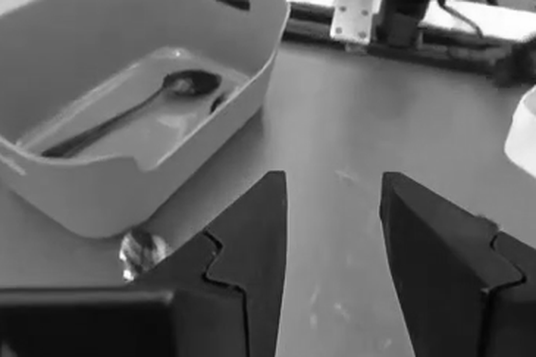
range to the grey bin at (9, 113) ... 409 mm
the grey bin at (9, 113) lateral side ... left
